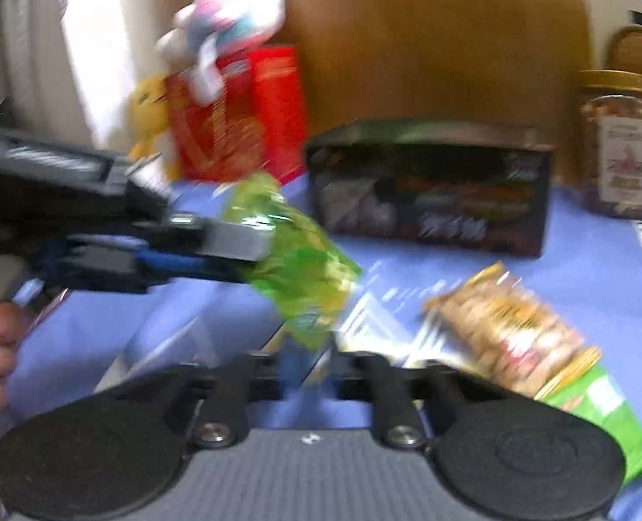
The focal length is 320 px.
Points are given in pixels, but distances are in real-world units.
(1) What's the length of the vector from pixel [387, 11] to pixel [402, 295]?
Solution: About 36.5 centimeters, straight-line.
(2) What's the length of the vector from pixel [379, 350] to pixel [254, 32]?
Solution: About 39.8 centimeters, straight-line.
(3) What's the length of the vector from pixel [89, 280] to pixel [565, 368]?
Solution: About 24.9 centimeters, straight-line.
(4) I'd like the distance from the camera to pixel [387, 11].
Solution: Close to 32.1 centimeters.
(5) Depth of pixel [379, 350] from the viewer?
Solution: I'd say 16.9 centimeters.
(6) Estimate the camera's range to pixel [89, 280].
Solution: Approximately 14.2 centimeters.
